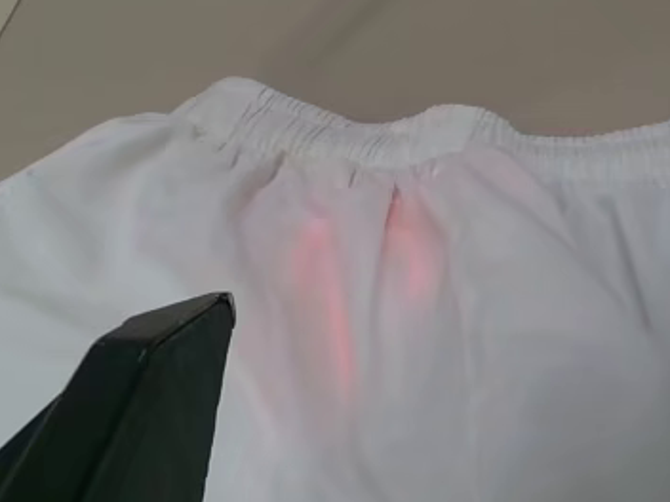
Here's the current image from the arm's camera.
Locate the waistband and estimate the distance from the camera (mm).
(562, 149), 235 millimetres
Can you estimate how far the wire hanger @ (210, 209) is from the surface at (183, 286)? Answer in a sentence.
I don't see a wire hanger.
